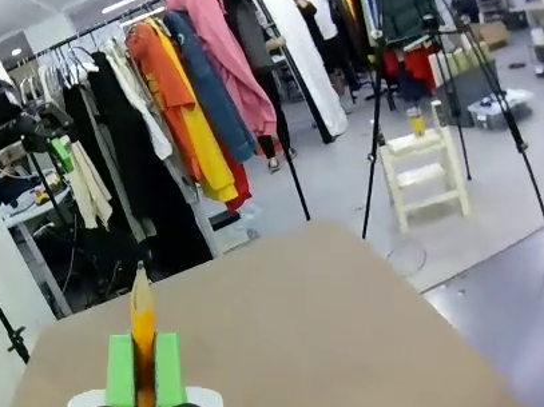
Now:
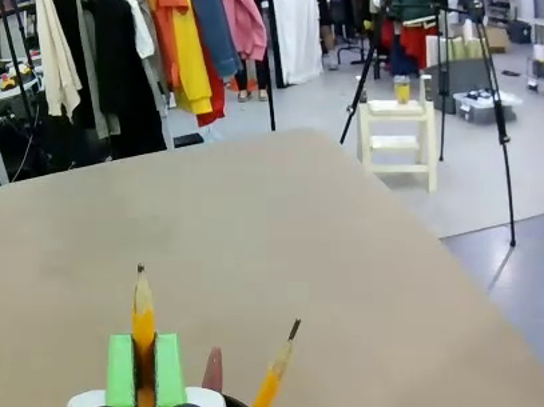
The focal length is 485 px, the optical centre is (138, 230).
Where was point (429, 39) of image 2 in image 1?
[432, 58]
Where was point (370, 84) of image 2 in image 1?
[387, 120]
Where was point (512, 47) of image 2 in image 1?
[512, 37]
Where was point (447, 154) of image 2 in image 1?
[473, 171]
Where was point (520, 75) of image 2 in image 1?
[526, 65]
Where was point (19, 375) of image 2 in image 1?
out of view
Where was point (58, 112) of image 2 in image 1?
[94, 225]
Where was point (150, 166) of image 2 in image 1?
[183, 285]
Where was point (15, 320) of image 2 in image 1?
out of view
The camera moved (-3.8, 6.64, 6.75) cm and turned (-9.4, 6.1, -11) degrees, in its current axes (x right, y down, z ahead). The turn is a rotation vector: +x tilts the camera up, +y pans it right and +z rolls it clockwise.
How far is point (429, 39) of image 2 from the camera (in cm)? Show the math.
Match in image 1: (432, 58)
Lens distortion: too large to triangulate
Depth ≈ 328.5 cm
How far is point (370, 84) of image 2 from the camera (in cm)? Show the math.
Match in image 1: (387, 120)
Lens distortion: too large to triangulate
Depth ≈ 391.9 cm
